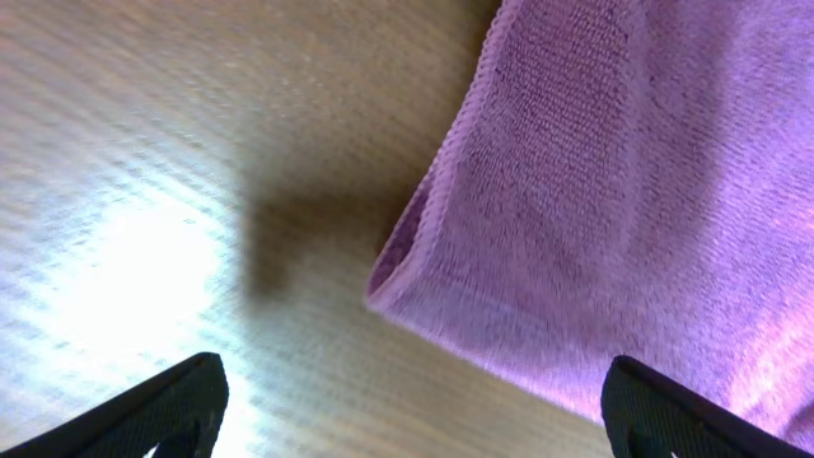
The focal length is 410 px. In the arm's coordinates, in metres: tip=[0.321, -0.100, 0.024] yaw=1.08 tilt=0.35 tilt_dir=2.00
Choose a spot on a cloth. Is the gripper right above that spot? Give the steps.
Cloth: at (603, 235)
Spot straight below the gripper: (383, 320)
Offset right in the image ≈ 0.068 m
Offset up in the image ≈ 0.026 m
Image right, in the arm's axes = (cos(yaw), sin(yaw)) = (cos(1.08), sin(1.08)) = (0.471, 0.882)
Image up, in the arm's axes = (-sin(yaw), cos(yaw)) = (-0.882, 0.471)
Move = offset right · image right + offset up · image up = 0.068 · (0.471, 0.882) + 0.026 · (-0.882, 0.471) = (0.009, 0.072) m
New position = tip + move = (0.321, -0.100) + (0.009, 0.072) = (0.330, -0.028) m
Length of the move = √(0.009² + 0.072²) = 0.073 m
Lined up (within 0.02 m)? 0.073 ≥ 0.02, so no
